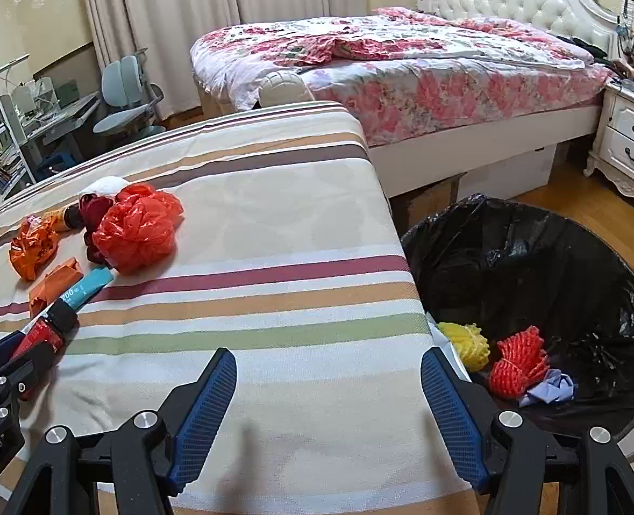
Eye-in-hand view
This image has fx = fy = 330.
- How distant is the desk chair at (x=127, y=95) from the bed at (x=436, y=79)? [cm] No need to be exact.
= 226
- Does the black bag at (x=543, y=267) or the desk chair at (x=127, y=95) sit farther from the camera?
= desk chair
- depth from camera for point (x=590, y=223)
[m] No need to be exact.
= 1.04
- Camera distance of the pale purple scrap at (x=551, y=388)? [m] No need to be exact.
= 0.26
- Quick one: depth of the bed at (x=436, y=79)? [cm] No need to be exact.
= 70
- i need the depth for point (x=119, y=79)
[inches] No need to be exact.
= 73
